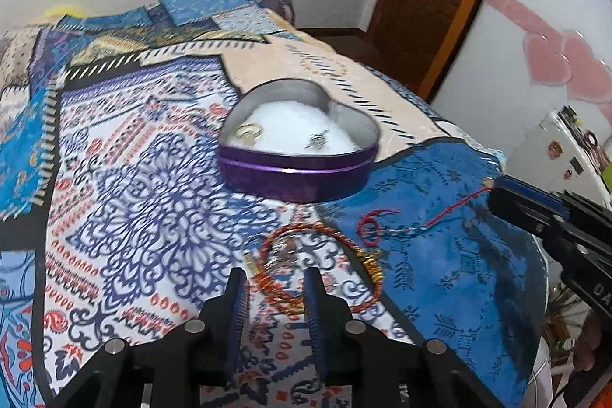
Q1. the heart-shaped jewelry box broader than 4 cm
Write 1 for yes and 0 for no.
A1. 1

